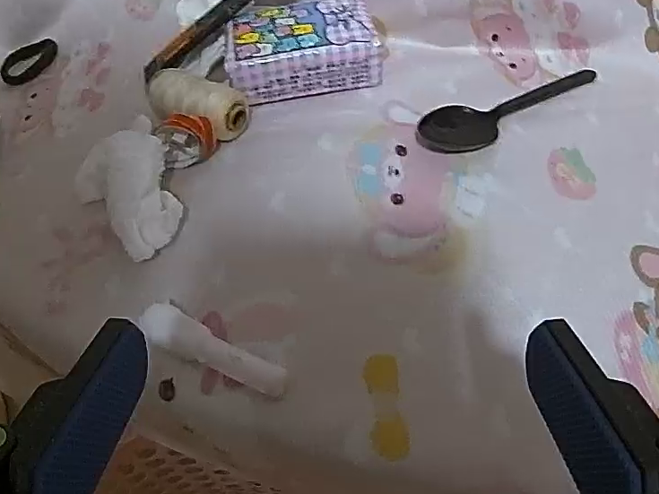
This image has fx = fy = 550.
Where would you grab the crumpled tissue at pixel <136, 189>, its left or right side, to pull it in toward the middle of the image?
Right.
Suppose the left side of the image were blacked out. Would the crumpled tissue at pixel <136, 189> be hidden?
Yes.
